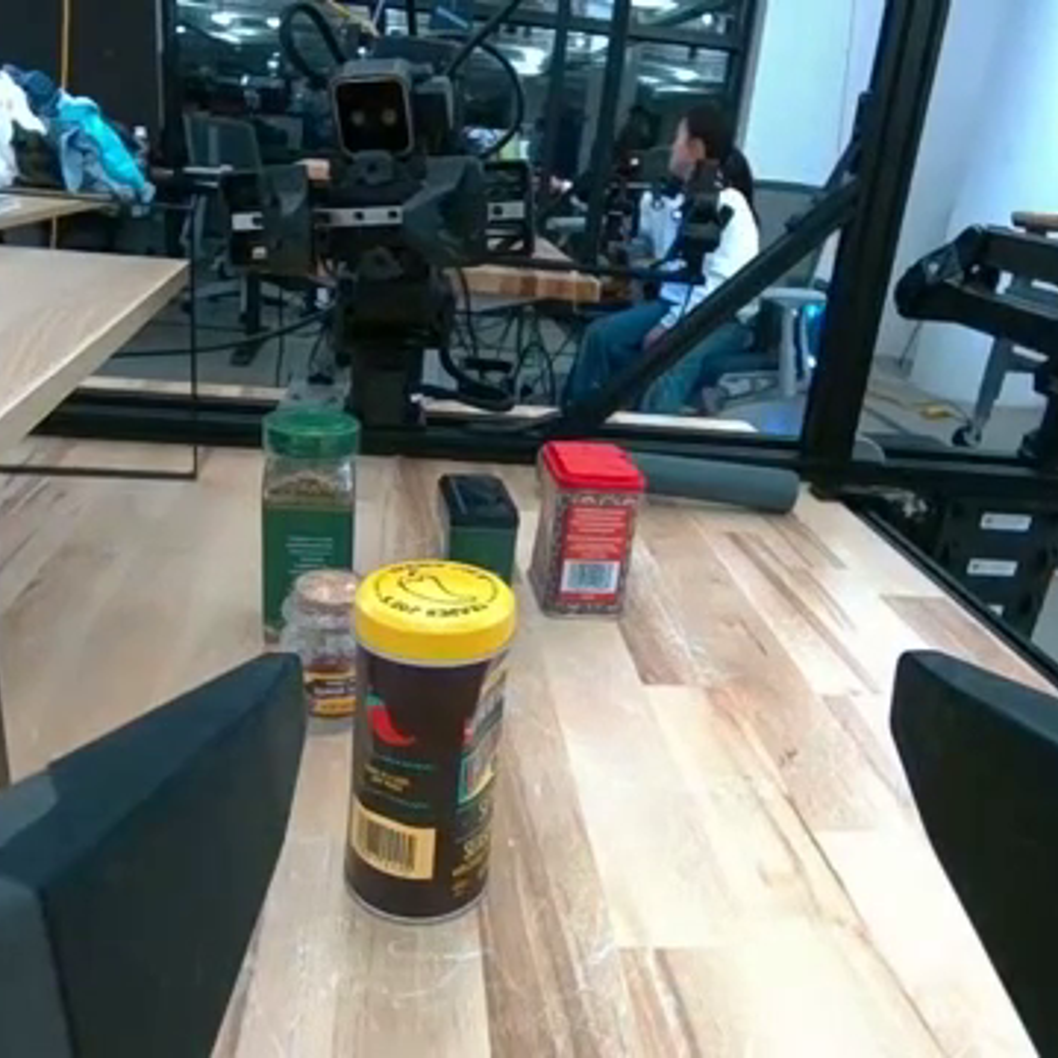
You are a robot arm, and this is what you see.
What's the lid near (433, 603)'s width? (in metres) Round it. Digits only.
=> 0.05
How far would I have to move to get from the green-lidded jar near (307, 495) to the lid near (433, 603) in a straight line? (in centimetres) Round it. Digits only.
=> 18
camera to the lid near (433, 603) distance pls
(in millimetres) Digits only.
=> 282
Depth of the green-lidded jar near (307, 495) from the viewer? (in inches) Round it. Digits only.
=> 17
